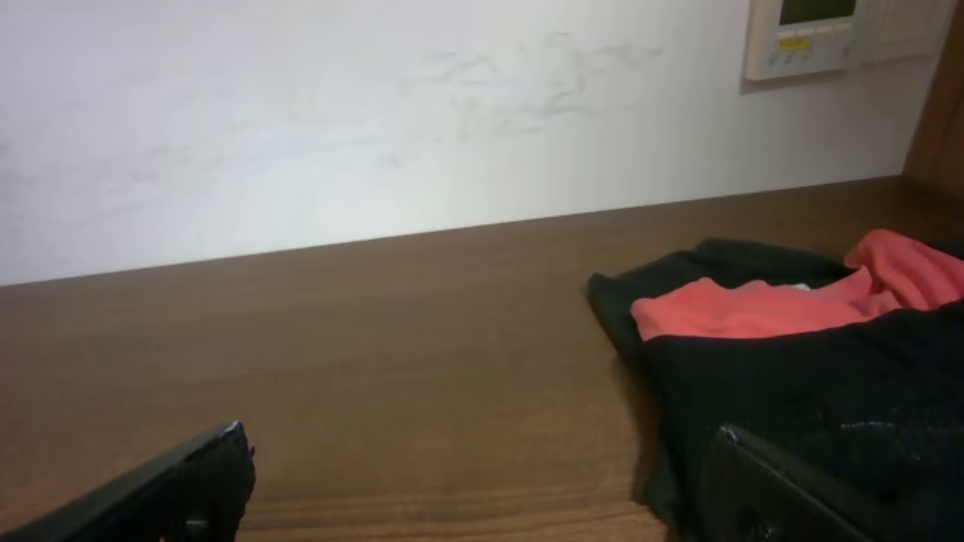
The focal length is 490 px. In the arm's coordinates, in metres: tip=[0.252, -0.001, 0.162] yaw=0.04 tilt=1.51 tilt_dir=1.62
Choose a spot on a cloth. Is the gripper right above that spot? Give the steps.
Cloth: at (909, 277)
Spot straight below the gripper: below the image
Offset right in the image ~ 0.322 m
Offset up in the image ~ 0.270 m
Image right, in the arm's axes = (cos(yaw), sin(yaw)) = (cos(0.04), sin(0.04)) = (0.999, 0.040)
Image up, in the arm's axes = (-sin(yaw), cos(yaw)) = (-0.040, 0.999)
Move = offset right * image right + offset up * image up = 0.322 * (0.999, 0.040) + 0.270 * (-0.040, 0.999) = (0.311, 0.283) m
New position = tip + move = (0.252, -0.001) + (0.311, 0.283) = (0.563, 0.282) m
Distance to move = sqrt(0.311**2 + 0.283**2) = 0.420 m
Lined up (within 0.02 m)? 0.420 >= 0.02, so no
